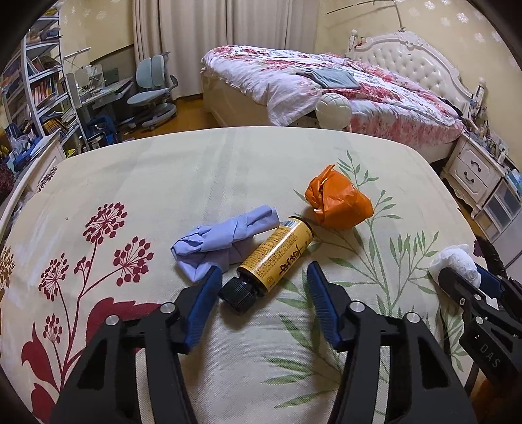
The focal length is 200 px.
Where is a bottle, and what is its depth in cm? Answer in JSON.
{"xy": [265, 267], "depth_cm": 10.8}
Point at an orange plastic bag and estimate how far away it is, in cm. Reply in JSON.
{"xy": [339, 205], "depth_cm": 11.8}
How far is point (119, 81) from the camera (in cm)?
140.9
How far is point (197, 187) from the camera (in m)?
0.181
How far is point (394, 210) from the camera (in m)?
0.168
